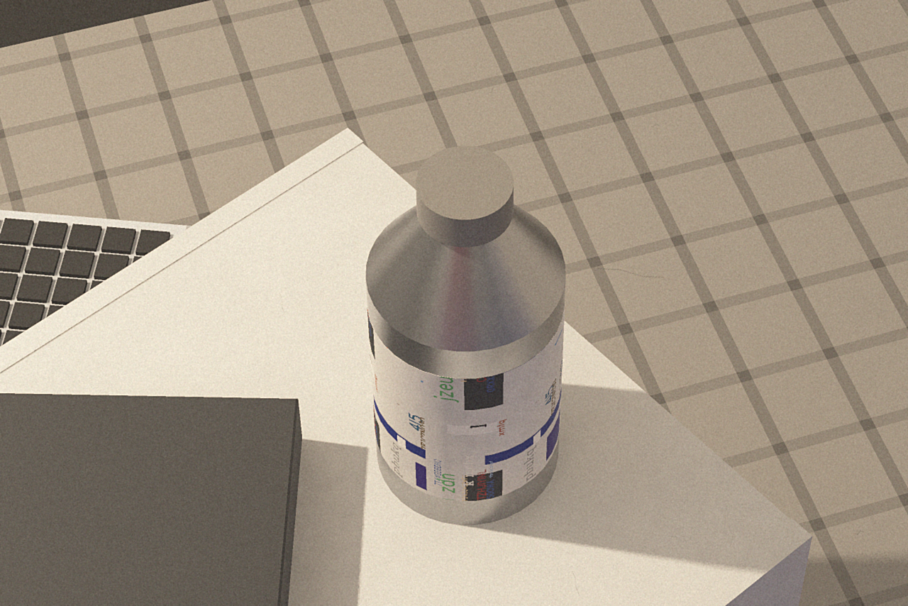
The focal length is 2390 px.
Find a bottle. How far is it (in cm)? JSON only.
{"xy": [466, 344], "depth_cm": 74.2}
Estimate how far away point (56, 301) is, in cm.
127.3
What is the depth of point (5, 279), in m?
1.283
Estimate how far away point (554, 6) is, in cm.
143.1
